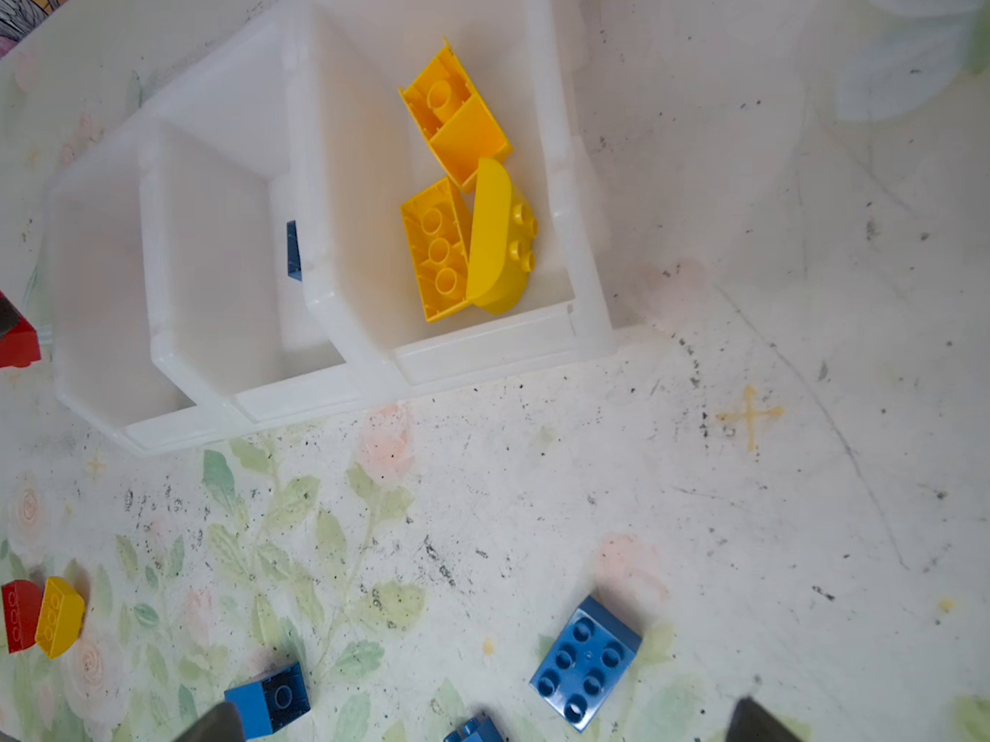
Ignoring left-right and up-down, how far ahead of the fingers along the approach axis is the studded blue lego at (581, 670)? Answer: About 9.9 cm
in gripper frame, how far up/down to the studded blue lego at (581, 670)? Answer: Down by 10.4 cm
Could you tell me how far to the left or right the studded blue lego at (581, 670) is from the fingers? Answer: Right by 4.4 cm
